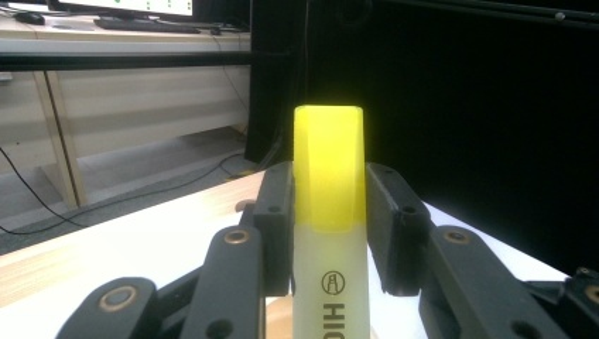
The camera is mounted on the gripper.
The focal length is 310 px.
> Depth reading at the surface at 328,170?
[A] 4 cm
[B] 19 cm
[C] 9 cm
C
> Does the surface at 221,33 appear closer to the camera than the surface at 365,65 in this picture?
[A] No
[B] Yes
A
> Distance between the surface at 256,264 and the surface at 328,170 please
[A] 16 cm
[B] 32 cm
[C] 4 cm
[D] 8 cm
C
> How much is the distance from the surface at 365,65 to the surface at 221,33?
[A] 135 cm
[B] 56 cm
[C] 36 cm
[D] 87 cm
D
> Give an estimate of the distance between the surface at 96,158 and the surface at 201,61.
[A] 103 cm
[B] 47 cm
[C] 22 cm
A
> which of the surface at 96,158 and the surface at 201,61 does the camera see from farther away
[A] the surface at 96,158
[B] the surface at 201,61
A
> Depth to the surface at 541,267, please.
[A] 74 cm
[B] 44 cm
B
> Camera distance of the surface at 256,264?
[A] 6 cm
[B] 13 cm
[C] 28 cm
A
